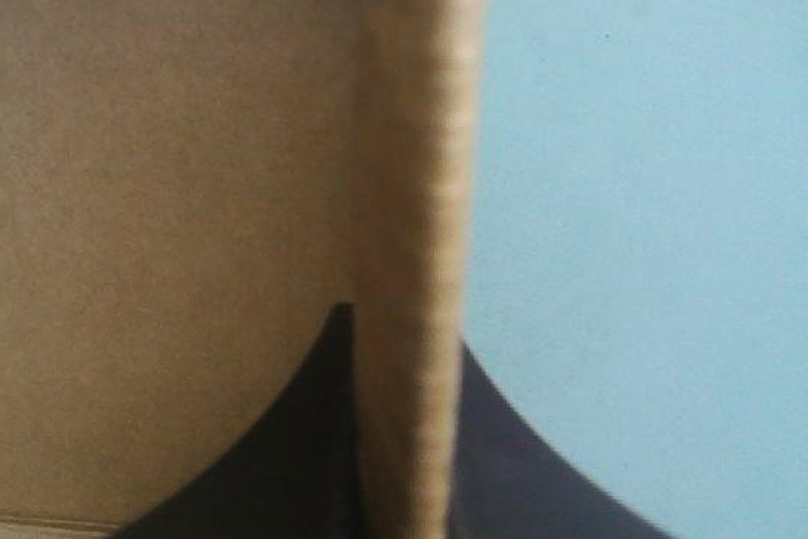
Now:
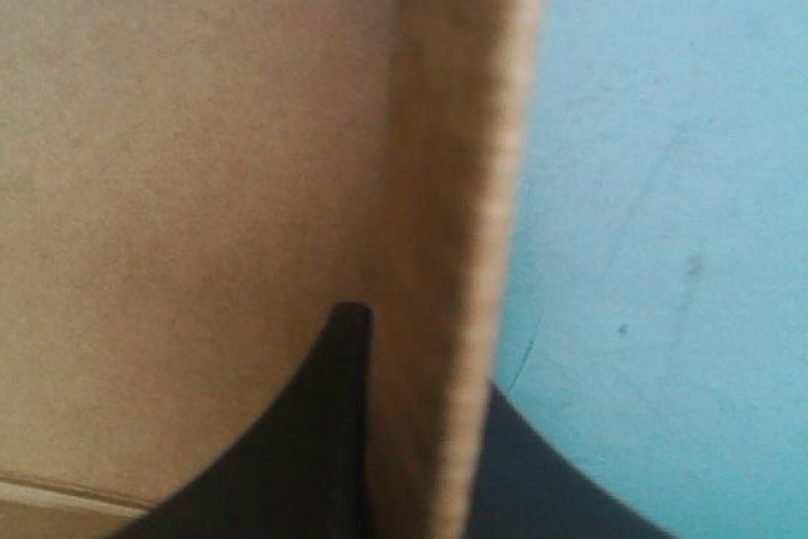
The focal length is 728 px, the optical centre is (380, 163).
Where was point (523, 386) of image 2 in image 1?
hidden
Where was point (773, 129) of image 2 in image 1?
[507, 261]
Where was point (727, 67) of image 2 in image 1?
[482, 221]
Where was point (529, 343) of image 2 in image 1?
hidden
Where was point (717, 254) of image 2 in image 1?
[469, 335]
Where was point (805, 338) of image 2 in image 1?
[522, 395]
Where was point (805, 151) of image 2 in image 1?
[525, 276]
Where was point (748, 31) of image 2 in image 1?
[495, 203]
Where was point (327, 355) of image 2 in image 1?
on the gripper
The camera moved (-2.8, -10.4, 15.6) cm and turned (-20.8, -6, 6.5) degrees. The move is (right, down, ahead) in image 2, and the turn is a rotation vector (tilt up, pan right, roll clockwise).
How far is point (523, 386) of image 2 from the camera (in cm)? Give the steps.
Match in image 1: hidden, so can't triangulate
Estimated depth ≈ 29.1 cm
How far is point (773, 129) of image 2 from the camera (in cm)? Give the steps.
Match in image 1: (507, 261)
Lens distortion: small
Corrected for the turn = (507, 261) rotated by (20.8, 6, -6.5) degrees = (587, -28)
Disparity in x = 587 - 773 = -186 px
Pixels from centre = 587 - 380 = 207 px
Depth = (focal length * move right - pixels from centre * move ahead) / disparity = (728 * (-2.8) - 207 * 15.6) / (-186) = (-2038.4 - 3229.2) / (-186) = -5267.6 / (-186) = 28.3 cm
